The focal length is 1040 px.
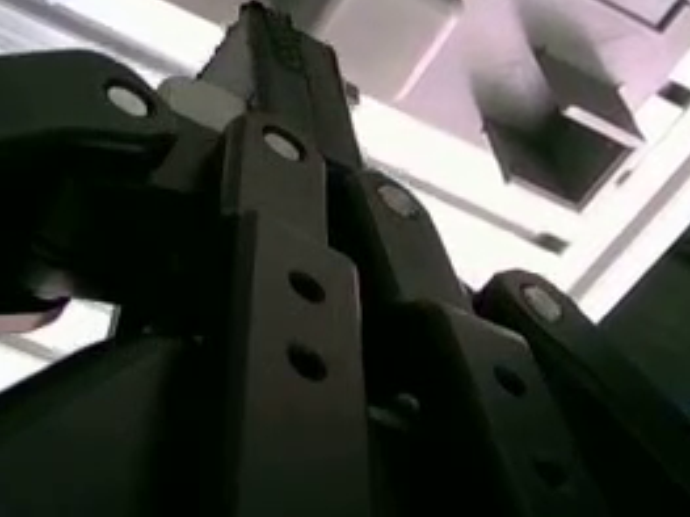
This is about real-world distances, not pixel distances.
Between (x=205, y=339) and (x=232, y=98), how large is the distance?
0.054m

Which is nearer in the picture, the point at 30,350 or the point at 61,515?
the point at 61,515

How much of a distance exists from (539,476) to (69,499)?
0.039m

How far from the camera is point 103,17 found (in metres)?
0.368

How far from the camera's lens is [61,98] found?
10.8 cm

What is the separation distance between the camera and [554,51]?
1.262ft

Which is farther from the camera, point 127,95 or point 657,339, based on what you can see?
point 657,339

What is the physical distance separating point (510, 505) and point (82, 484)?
33 millimetres

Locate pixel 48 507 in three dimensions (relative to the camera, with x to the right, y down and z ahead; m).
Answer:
(-0.020, 0.017, 0.071)

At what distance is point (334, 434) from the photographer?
81 millimetres

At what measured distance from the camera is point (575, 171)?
1.278 feet

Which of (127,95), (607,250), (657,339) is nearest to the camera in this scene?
(127,95)

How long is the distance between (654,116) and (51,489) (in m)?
0.375

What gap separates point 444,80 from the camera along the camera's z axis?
38.8 centimetres

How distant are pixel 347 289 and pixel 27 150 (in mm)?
34

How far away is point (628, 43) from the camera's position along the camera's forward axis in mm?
384

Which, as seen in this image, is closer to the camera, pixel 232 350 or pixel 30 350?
pixel 232 350

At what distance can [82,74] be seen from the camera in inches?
4.46

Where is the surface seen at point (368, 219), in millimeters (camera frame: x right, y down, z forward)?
(3, -5, 124)

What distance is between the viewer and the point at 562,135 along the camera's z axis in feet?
1.320

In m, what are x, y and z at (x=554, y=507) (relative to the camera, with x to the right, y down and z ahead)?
(0.016, 0.019, 0.086)

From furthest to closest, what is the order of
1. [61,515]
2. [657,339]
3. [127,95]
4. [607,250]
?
1. [657,339]
2. [607,250]
3. [127,95]
4. [61,515]
